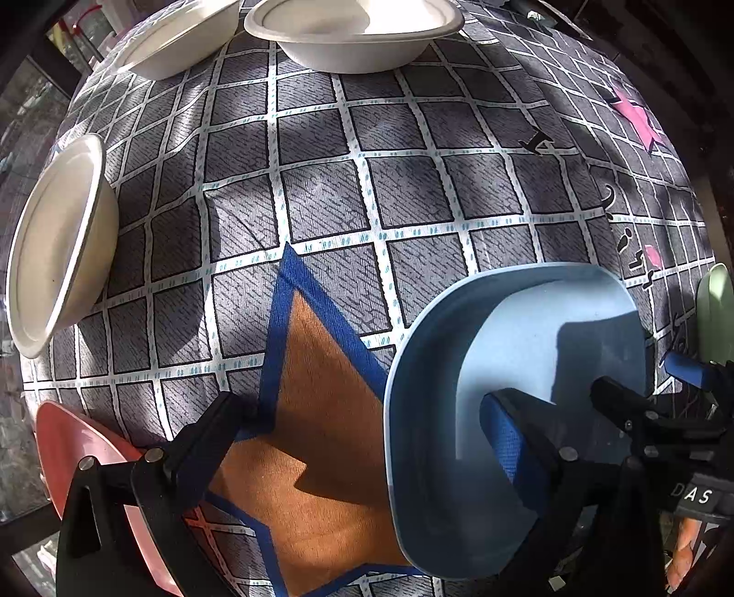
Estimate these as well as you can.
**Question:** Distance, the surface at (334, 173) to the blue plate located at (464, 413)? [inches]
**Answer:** 5.0

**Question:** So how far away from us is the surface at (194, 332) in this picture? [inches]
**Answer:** 4.7

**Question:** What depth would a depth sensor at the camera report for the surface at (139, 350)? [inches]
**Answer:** 4.6

